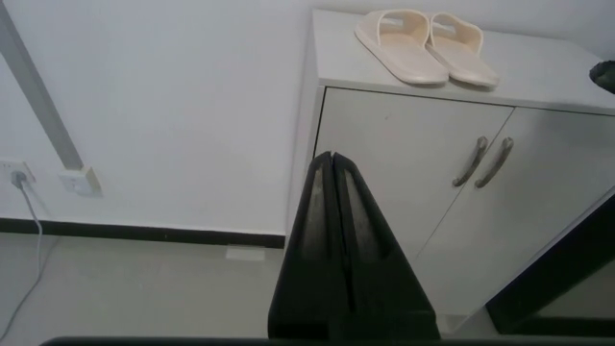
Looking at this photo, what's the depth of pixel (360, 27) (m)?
Somewhere near 0.402 meters.

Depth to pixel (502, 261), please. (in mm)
586 millimeters, roughly.

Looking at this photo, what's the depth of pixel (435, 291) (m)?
Approximately 0.658 meters.

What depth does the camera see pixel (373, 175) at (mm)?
Somewhere near 427 millimeters.

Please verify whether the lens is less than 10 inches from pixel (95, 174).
Nope

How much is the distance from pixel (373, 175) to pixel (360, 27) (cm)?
Looks like 19.3 centimeters.

